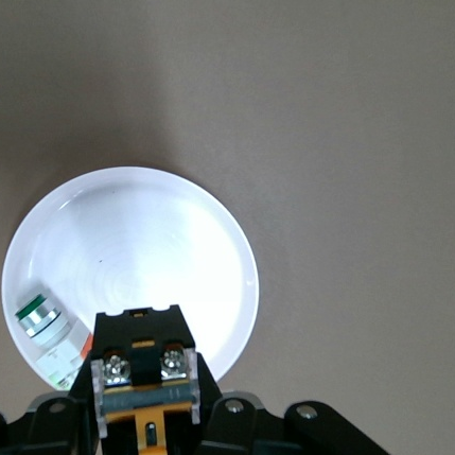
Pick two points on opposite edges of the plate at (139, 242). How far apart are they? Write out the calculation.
Actual size: about 18.2 cm
Opposite edges: (1, 284), (255, 267)
Size in pixels = sqrt((255 - 1)^2 + (284 - 267)^2) = 255 px
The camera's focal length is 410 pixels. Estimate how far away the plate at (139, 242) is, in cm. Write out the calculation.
Distance from the camera = focal length * actual size / size in pixels = 410 * 18.2 / 255 = 29.3 cm
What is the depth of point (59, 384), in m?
0.28
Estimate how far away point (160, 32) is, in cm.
28.3
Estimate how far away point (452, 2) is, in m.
0.28
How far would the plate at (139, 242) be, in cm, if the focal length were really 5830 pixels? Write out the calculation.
Distance from the camera = focal length * actual size / size in pixels = 5830 * 18.2 / 255 = 416.1 cm
